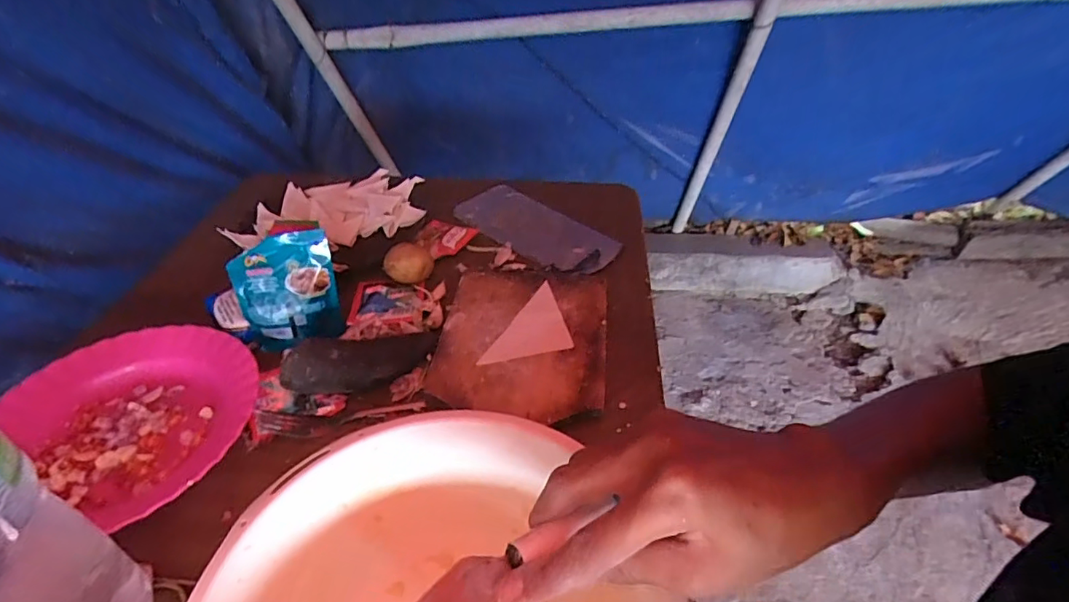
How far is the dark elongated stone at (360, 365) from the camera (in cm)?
49.4
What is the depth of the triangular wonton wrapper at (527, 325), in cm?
54.7
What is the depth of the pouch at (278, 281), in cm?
52.0
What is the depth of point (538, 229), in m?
0.692
